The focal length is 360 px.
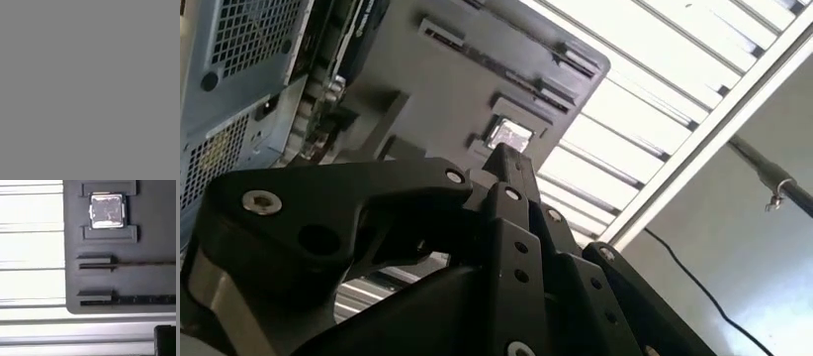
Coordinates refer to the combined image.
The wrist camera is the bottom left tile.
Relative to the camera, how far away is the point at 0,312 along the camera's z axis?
1.317 feet

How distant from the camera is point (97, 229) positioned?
359mm

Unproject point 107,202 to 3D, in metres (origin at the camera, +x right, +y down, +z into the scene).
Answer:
(0.019, -0.064, 0.351)

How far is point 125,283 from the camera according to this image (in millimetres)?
369

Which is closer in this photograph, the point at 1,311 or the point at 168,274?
the point at 168,274

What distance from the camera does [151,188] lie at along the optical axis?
354 mm

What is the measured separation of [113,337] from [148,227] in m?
0.120

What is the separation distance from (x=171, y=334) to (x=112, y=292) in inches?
8.70

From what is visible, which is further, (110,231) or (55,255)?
(55,255)

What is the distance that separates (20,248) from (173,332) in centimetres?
26.7

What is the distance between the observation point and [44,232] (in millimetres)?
383

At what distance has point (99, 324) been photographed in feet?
1.271

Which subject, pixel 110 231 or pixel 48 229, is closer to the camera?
pixel 110 231

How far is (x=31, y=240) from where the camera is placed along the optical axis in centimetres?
38.7

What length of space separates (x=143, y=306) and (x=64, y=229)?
11.2cm

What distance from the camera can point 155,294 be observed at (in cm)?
36.6

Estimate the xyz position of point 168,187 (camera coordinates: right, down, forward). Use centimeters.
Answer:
(8.0, -8.0, 35.1)

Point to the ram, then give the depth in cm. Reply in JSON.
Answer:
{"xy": [151, 297], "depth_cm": 36.6}
